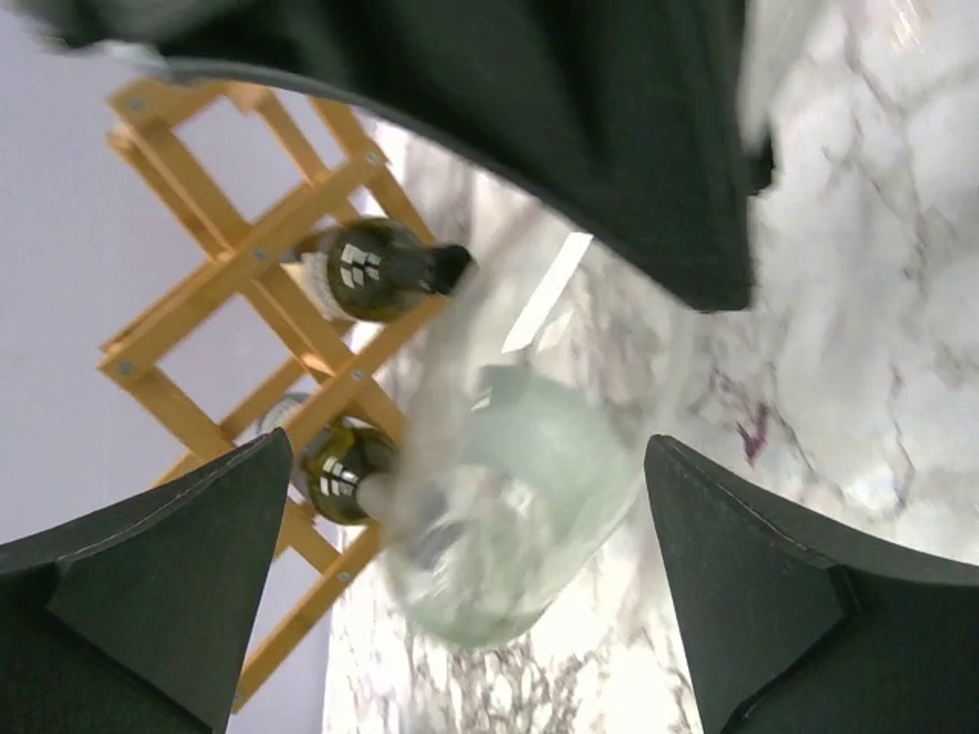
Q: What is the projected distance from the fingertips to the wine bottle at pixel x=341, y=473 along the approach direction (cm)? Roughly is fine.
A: 14 centimetres
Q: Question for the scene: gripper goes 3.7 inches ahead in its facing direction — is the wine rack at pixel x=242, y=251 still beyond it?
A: yes
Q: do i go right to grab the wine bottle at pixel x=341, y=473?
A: no
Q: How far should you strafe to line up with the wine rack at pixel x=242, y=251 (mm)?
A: left: 152 millimetres
